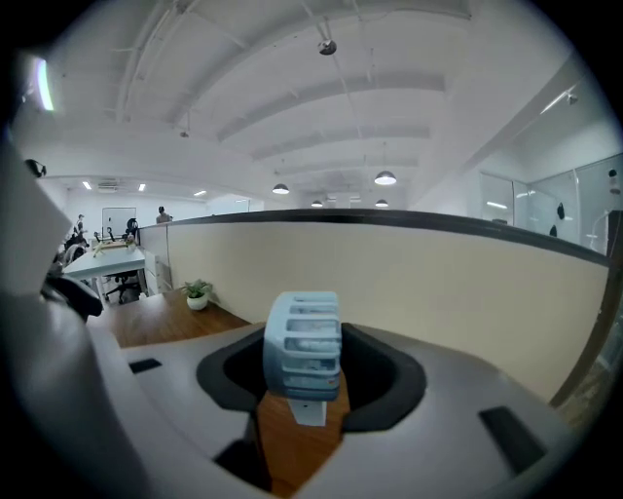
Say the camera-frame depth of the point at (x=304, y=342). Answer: 78 mm
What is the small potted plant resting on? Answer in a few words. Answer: The brown wooden desk surface
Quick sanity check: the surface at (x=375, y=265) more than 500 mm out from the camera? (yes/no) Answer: No
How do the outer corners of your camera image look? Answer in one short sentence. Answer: The corners are black because the wide-angle view is cut off by a dark, rounded border.
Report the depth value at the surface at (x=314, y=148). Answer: 3628 mm
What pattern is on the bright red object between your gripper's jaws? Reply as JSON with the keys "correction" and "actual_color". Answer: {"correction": "The object between the jaws is not red; it is pale blue with slats.", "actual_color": "pale blue"}
